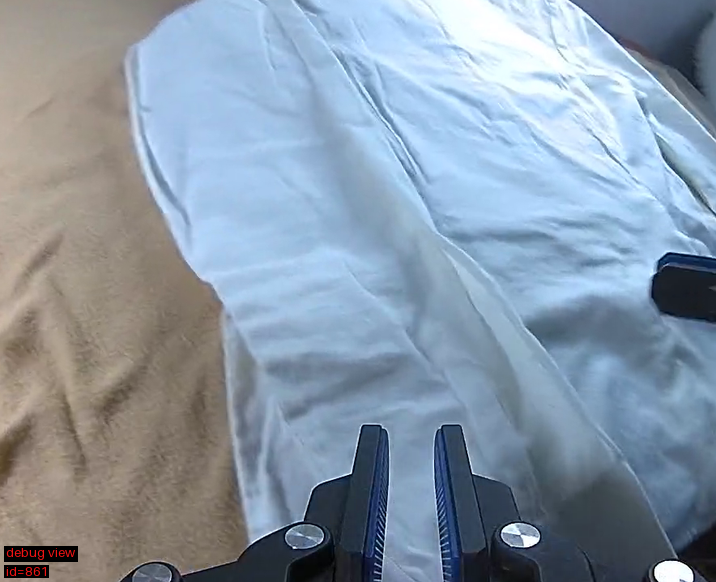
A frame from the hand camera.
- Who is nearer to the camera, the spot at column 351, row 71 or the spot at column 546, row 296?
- the spot at column 546, row 296
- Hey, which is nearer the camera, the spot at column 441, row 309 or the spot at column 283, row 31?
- the spot at column 441, row 309
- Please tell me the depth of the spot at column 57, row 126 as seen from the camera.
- 212 mm
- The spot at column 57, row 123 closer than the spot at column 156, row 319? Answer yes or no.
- no
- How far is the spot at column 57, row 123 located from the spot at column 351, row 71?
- 176 mm
